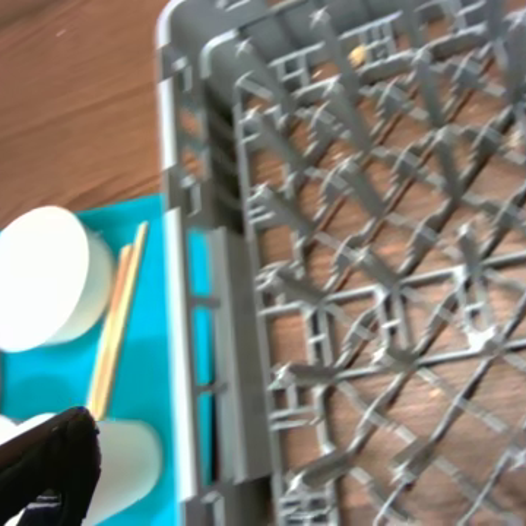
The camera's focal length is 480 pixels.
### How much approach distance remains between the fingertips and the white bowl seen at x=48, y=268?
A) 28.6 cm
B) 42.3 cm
A)

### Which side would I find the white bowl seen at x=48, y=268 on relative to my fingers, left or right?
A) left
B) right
A)

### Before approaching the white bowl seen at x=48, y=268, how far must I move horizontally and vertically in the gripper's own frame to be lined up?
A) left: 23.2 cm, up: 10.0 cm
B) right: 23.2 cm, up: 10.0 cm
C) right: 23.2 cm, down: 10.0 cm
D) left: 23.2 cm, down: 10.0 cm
D)

